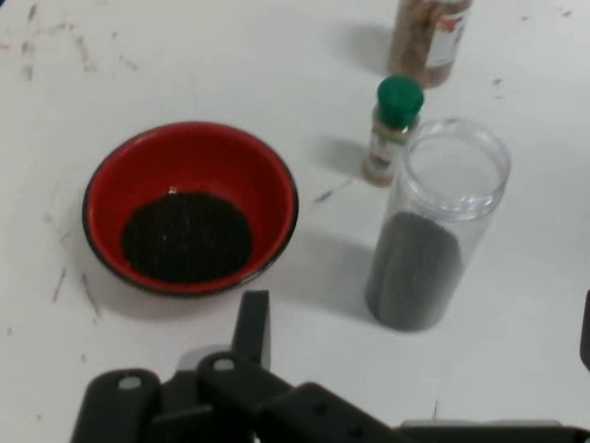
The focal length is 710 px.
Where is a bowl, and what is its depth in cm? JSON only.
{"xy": [189, 207], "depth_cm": 57.4}
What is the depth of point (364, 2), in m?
0.736
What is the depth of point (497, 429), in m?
0.118
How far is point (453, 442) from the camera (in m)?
0.115
